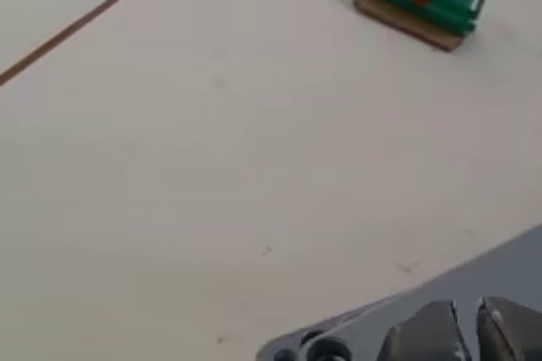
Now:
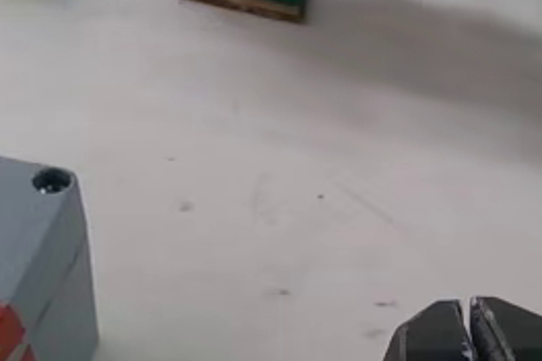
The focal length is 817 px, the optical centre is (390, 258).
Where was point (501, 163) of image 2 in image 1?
out of view
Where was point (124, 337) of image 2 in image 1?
out of view
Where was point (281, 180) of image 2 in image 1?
out of view
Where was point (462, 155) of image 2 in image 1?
out of view
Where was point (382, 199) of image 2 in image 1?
out of view
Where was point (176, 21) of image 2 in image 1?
out of view
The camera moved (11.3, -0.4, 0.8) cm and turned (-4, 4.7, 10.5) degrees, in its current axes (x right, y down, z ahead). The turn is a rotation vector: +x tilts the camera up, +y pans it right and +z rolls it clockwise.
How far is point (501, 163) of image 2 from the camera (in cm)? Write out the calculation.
In image 1: out of view, so can't triangulate
Depth ≈ 29.0 cm
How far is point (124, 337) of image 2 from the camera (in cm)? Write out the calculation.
In image 1: out of view, so can't triangulate
Depth ≈ 21.3 cm
